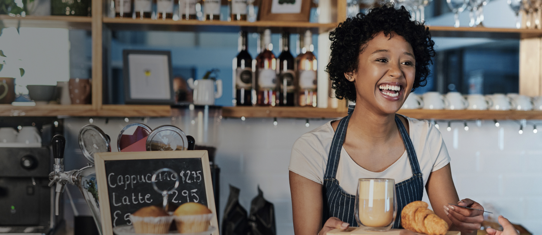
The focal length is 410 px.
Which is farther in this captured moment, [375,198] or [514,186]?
[514,186]

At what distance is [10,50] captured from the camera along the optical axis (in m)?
2.05

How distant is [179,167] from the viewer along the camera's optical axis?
0.93 meters

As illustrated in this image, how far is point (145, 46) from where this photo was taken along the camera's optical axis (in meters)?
6.10

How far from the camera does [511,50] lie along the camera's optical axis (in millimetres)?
5039

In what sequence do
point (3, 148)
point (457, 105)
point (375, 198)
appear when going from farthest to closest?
1. point (457, 105)
2. point (3, 148)
3. point (375, 198)

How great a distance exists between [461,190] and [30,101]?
2254 mm

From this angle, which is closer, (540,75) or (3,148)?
(3,148)

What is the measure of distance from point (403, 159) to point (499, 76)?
4261 mm

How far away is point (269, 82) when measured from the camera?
1939 mm

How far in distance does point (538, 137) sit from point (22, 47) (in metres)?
2.86

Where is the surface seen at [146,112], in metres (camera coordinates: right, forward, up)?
(-0.57, 1.87, 0.02)

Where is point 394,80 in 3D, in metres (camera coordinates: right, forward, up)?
(0.37, 1.21, 0.11)

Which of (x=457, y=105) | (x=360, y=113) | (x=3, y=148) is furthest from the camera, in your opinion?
(x=457, y=105)

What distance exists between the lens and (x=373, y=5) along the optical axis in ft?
6.84

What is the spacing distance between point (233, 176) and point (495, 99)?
1393 millimetres

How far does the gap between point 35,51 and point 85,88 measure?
0.54 metres

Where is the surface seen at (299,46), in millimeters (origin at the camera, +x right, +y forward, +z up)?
(145, 2059, 358)

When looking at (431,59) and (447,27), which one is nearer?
(431,59)

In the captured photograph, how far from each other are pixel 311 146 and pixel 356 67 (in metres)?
0.30

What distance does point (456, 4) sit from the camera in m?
2.08

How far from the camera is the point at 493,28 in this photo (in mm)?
2002

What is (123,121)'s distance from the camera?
6.93 ft
